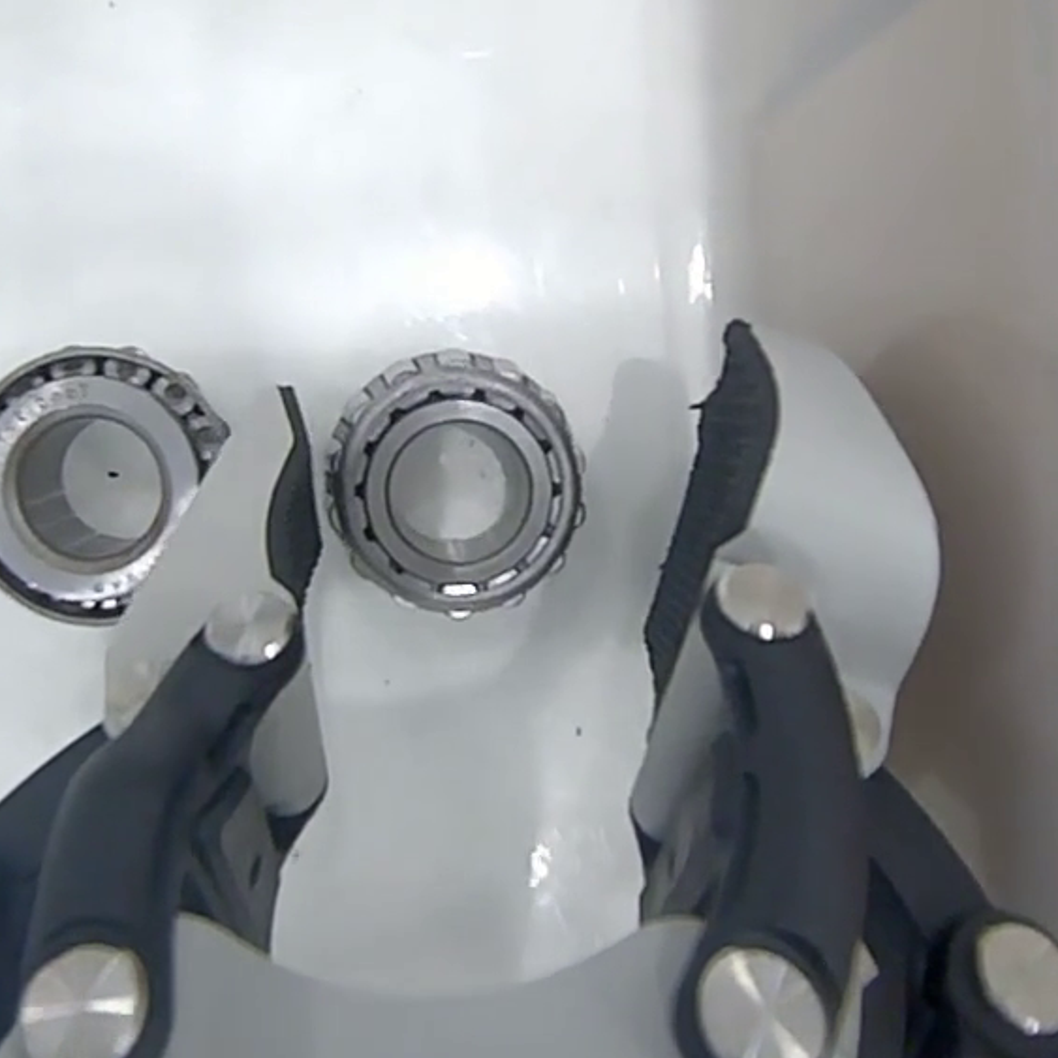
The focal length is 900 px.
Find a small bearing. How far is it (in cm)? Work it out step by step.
Position in the image: (457, 474)
Endpoints: (362, 390), (546, 574)
Size in pixels = sqrt((546 - 362)**2 + (574 - 390)**2) = 260 px
True size ~ 3.6 cm
Depth = focal length * true size / size in pixels = 900 * 3.6 / 260 = 12.5 cm
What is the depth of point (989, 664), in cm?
8.3
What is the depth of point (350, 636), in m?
0.136
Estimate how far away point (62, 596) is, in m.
0.119
